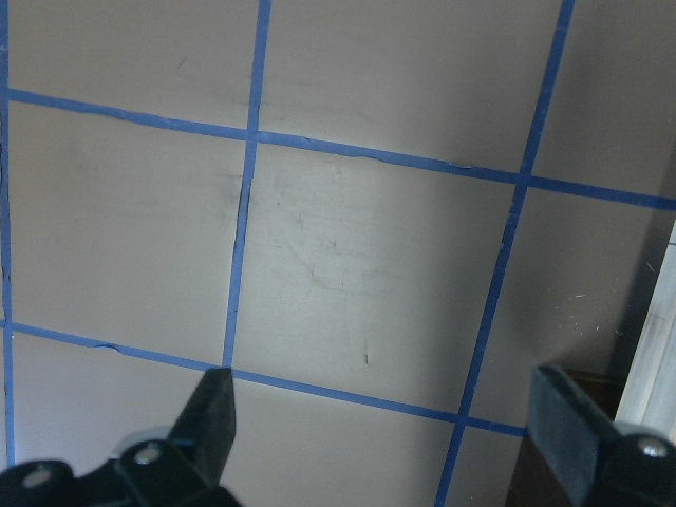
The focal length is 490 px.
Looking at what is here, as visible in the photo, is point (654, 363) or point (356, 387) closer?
point (654, 363)

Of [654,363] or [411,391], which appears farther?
[411,391]

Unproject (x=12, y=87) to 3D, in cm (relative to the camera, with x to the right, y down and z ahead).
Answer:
(-30.9, -15.3, 45.4)

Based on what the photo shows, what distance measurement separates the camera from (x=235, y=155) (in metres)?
0.446

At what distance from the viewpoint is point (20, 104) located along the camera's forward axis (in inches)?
18.01

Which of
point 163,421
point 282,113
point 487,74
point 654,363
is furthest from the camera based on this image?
point 163,421

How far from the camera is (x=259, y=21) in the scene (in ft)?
1.365

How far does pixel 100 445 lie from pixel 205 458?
513 mm

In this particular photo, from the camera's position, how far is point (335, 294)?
46.6cm

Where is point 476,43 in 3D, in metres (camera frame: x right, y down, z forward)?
(0.106, -0.170, 0.401)

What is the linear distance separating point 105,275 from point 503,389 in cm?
40.4

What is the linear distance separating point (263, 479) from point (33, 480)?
48.0 centimetres

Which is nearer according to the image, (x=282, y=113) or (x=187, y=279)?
(x=282, y=113)

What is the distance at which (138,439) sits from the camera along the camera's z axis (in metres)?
0.527

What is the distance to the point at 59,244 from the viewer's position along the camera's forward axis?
0.487 meters

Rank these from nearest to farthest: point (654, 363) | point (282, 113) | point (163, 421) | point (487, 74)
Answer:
point (654, 363), point (487, 74), point (282, 113), point (163, 421)

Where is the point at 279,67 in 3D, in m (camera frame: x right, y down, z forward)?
(-0.057, -0.159, 0.423)

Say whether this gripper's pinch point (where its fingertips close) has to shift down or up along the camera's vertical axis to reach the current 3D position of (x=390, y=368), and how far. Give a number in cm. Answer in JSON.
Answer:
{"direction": "down", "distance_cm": 7.3}

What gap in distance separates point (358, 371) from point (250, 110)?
0.264m

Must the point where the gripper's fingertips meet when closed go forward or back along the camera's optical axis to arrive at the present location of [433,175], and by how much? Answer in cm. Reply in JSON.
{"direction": "forward", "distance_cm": 27.1}

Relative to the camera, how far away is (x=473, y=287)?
44.9 centimetres

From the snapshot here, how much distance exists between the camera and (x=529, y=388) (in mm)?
466

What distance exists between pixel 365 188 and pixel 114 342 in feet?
0.997

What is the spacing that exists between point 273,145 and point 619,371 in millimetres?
376

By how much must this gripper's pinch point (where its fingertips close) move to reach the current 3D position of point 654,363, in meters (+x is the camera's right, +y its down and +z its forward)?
(0.185, 0.032, 0.155)

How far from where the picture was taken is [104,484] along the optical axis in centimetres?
9.7

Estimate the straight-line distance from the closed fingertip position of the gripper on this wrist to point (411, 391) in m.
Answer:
0.340
